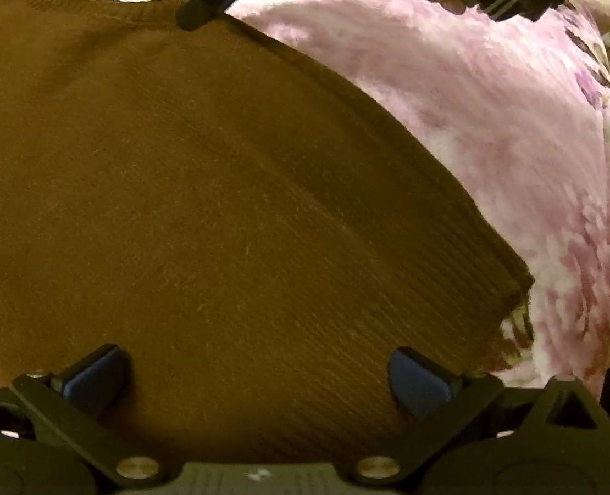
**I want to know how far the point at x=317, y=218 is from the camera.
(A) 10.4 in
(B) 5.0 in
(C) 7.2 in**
C

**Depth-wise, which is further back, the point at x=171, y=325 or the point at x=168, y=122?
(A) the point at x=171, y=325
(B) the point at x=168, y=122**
B

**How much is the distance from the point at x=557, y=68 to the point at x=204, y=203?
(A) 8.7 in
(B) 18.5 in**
B

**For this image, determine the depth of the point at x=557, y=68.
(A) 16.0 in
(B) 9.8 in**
A

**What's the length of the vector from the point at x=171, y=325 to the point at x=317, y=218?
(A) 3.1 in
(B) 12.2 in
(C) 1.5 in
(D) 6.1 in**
A

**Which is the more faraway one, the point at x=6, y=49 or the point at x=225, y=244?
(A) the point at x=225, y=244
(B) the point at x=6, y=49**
B

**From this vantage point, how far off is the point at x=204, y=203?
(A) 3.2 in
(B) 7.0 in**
B

